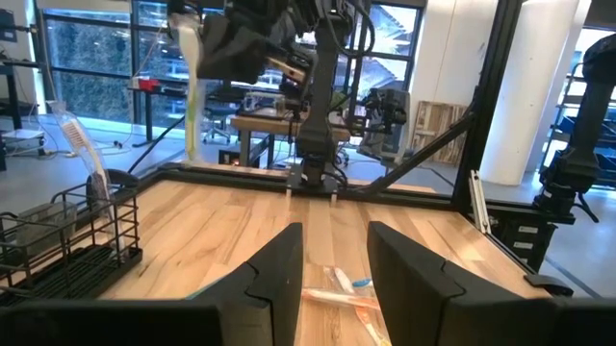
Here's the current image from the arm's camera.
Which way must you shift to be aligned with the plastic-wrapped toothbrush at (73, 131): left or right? Pretty sure it's left.
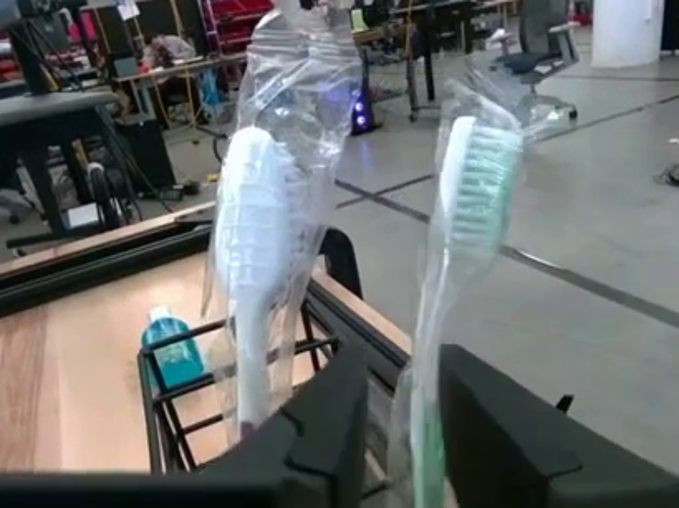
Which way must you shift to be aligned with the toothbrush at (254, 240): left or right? Pretty sure it's left.
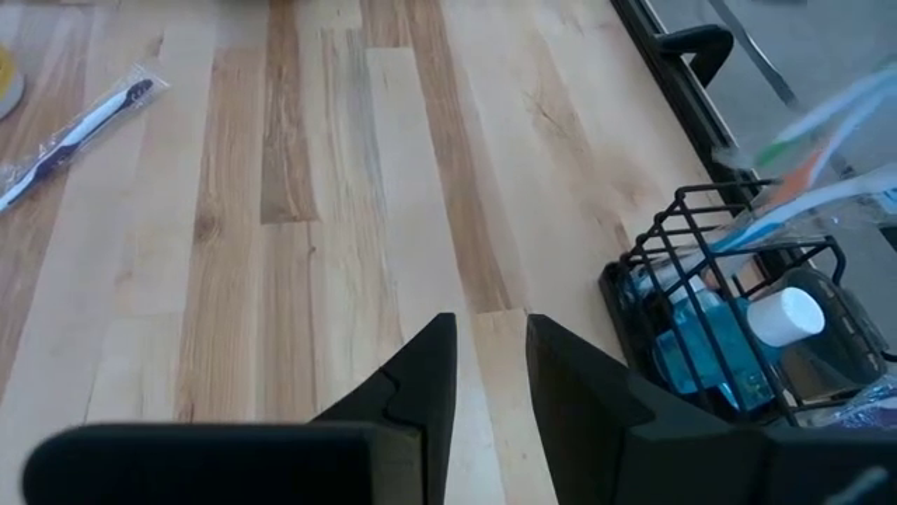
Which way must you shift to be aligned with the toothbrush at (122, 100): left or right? Pretty sure it's left.
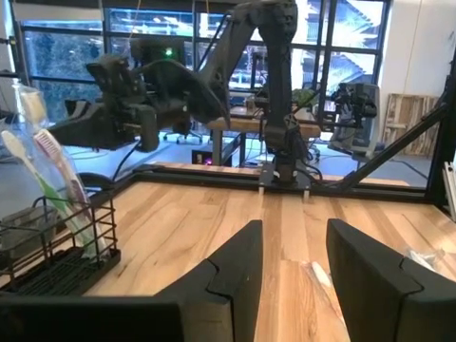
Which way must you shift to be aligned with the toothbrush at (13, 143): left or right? Pretty sure it's left.
